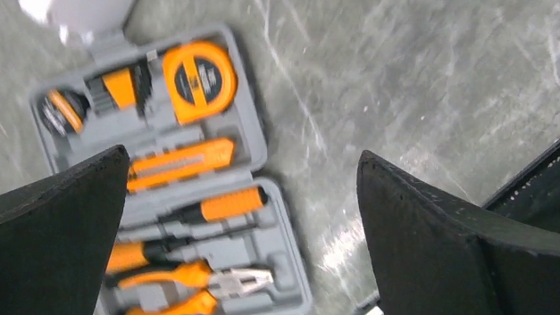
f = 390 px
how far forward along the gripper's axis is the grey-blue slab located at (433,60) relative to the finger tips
14.0 centimetres.
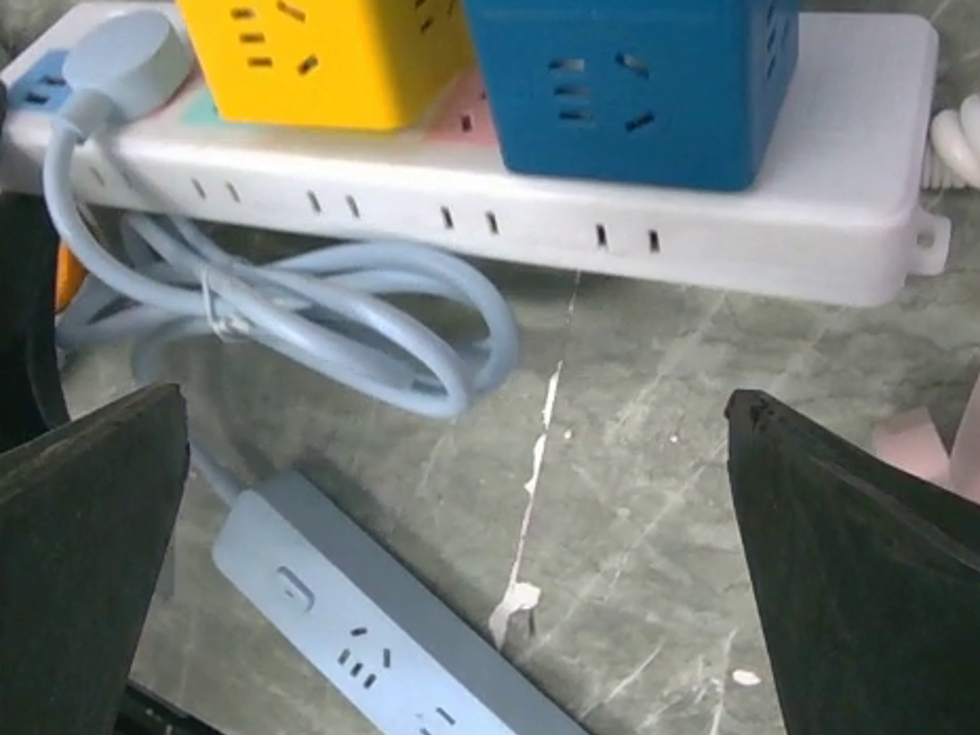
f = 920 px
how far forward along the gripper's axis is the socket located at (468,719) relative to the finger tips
0.7 centimetres.
